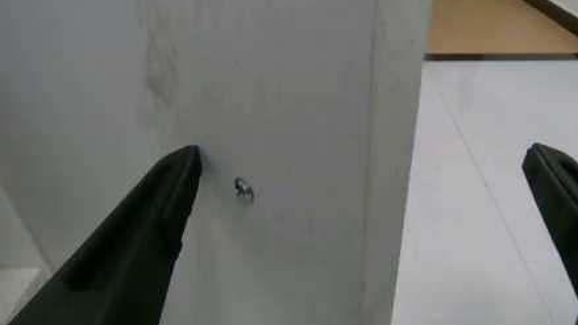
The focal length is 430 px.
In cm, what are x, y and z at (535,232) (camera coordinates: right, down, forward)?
(53.4, 15.1, 88.2)

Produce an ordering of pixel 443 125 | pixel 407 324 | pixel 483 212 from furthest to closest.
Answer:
pixel 443 125, pixel 483 212, pixel 407 324

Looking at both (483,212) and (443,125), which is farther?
(443,125)

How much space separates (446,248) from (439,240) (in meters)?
0.03

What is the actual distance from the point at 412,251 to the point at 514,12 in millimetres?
1759

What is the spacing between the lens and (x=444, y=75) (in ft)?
4.91

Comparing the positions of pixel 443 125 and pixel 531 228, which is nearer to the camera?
pixel 531 228

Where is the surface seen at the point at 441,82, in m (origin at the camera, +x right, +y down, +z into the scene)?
(0.522, -0.275, 1.450)

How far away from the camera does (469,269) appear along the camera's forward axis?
804 millimetres

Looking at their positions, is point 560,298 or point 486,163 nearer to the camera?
point 560,298

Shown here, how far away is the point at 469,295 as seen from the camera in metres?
0.76

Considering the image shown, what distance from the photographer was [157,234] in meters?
0.10

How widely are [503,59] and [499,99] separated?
1.121 feet

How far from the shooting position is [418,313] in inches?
28.52

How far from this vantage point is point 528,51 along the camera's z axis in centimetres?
166.3

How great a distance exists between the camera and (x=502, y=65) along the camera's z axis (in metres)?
1.56

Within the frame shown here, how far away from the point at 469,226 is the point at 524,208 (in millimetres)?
163

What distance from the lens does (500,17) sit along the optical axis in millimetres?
1988

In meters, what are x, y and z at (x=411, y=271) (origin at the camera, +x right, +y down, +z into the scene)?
(0.235, 0.210, 0.804)

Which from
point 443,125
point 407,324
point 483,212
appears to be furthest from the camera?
point 443,125

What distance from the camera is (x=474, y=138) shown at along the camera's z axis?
116.8cm

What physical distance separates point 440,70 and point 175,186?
1.57 m
